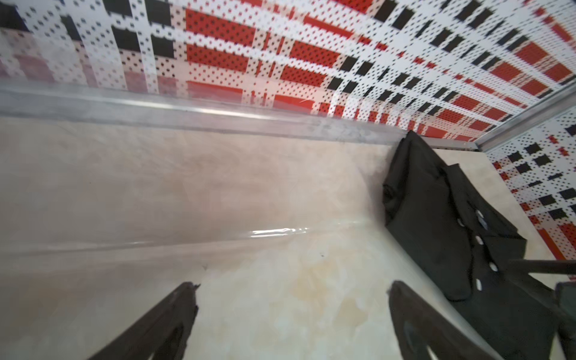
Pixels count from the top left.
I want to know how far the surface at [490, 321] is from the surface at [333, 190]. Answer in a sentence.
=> It comes to 236mm.
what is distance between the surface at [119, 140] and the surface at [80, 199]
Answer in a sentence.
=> I get 56mm.
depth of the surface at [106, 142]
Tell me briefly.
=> Maybe 180mm.
